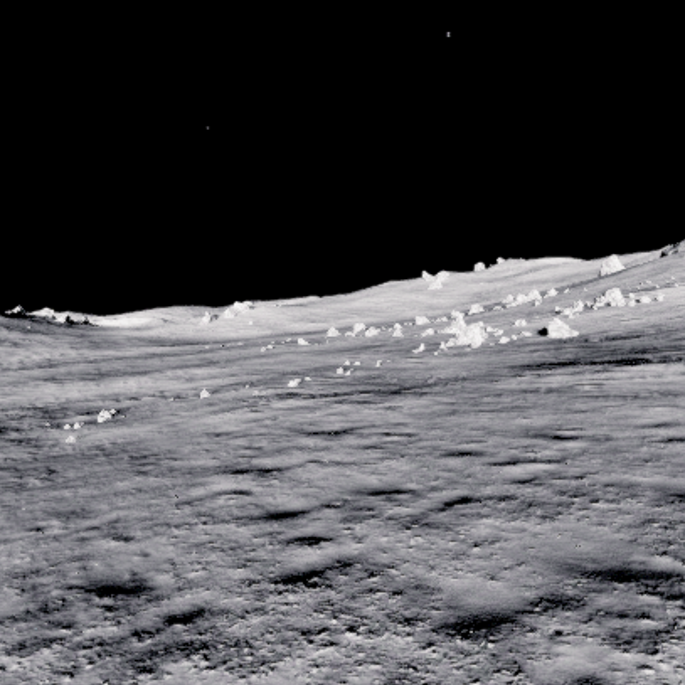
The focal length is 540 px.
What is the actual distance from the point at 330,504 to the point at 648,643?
5.06 metres

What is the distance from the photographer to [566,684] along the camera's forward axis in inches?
175

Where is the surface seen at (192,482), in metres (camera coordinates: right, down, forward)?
(-3.05, 2.80, 11.42)

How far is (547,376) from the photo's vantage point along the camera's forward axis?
19427 millimetres

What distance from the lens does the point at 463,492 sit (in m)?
8.79

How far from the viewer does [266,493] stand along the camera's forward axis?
999 cm

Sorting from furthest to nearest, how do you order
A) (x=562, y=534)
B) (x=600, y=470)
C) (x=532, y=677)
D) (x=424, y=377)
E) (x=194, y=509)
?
(x=424, y=377), (x=194, y=509), (x=600, y=470), (x=562, y=534), (x=532, y=677)

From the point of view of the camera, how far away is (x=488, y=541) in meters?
6.99

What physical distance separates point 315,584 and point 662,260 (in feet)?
249

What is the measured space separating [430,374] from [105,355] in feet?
154

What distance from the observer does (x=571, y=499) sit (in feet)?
26.2

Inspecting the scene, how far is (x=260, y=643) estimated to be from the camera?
5477 mm

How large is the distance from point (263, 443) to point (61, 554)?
6095mm

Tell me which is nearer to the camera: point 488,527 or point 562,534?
point 562,534

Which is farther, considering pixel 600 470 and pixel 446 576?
pixel 600 470

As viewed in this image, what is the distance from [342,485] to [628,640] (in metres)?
5.60

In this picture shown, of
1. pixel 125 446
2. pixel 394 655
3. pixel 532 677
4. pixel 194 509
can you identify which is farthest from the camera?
pixel 125 446

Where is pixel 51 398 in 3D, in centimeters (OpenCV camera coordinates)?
(-1603, 294, 3030)

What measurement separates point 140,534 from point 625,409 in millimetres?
10807

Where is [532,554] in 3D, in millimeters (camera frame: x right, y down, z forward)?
(2187, 2400, 6510)

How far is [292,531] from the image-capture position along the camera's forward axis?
26.7ft

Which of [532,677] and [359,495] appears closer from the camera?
[532,677]

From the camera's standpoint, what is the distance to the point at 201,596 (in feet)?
21.5
